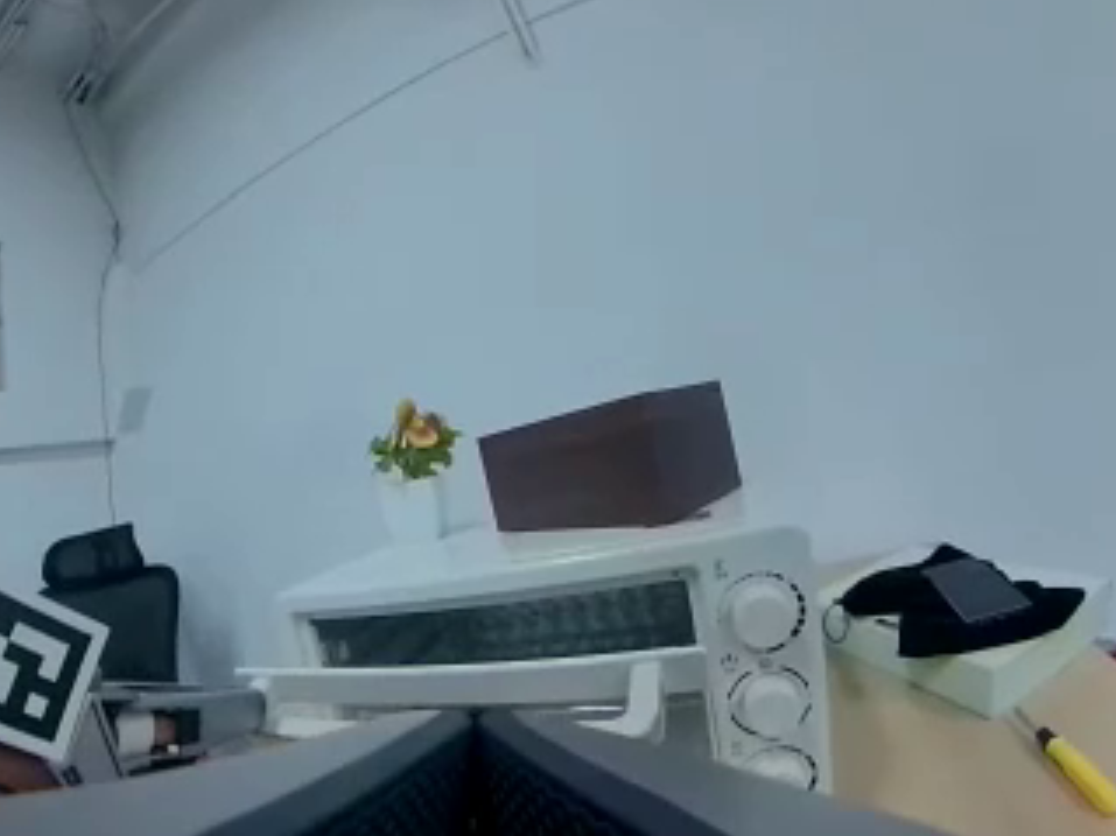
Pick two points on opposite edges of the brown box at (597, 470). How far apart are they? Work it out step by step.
Actual size ≈ 21.7 cm
Edges: (492, 493), (728, 443)
Apparent size = sqrt((728 - 492)^2 + (493 - 443)^2) = 241 px
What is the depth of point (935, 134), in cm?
78.4
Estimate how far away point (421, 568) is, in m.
0.44
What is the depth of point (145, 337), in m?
1.74
